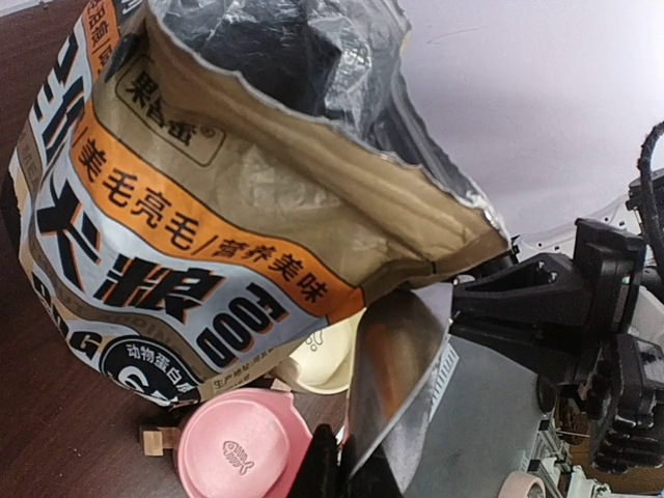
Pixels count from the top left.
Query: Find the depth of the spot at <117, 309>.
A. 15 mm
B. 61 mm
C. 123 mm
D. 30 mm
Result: C. 123 mm
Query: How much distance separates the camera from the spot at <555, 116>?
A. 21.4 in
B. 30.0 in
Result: A. 21.4 in
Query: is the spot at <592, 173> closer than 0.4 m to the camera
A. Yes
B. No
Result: B. No
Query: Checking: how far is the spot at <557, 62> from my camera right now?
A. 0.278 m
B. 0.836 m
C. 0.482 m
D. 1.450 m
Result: C. 0.482 m
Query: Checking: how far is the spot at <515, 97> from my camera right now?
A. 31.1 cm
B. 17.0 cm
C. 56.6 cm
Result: C. 56.6 cm
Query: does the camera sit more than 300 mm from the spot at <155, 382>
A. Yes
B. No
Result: B. No
